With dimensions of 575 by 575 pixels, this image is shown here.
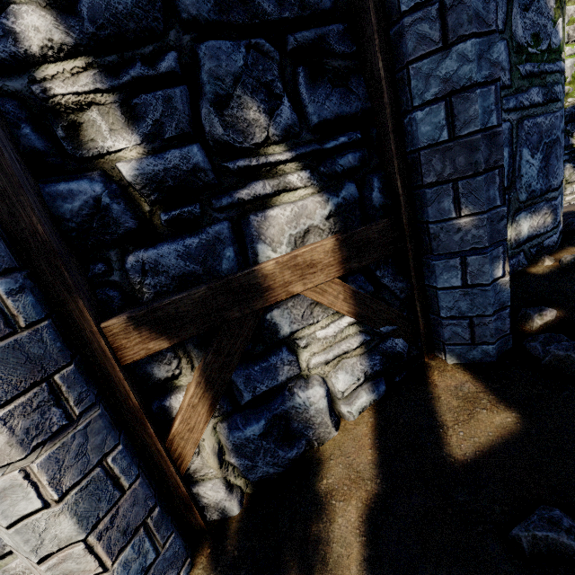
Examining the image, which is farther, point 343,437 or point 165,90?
point 343,437

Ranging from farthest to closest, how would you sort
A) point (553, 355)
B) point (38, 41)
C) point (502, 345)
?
point (502, 345), point (553, 355), point (38, 41)

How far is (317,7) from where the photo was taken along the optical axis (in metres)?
1.77

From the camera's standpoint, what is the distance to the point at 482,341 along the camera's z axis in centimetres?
220

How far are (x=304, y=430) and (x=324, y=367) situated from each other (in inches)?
19.2

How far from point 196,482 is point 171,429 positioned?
484mm

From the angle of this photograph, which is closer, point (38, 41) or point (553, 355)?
point (38, 41)

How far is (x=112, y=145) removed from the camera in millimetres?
1611

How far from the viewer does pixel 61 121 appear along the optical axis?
5.08ft

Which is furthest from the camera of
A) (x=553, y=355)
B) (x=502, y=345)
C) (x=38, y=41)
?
(x=502, y=345)

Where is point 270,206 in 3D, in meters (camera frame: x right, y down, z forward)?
(-0.11, -0.56, 1.97)

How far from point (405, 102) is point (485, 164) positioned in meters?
0.64

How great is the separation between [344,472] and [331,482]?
0.11 m

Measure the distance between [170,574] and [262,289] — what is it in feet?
5.91

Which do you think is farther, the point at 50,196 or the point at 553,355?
the point at 553,355

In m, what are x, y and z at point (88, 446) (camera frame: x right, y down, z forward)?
(-0.98, 0.78, 1.42)

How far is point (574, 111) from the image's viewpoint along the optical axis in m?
6.07

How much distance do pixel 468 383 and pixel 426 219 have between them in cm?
127

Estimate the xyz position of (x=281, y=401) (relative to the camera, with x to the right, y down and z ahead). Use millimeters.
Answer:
(-42, 826, 2090)

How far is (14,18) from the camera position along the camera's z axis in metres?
1.39

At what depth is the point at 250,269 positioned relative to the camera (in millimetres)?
1812

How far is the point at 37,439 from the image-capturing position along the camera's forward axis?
1.25m

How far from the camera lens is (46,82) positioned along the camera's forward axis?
4.85 feet
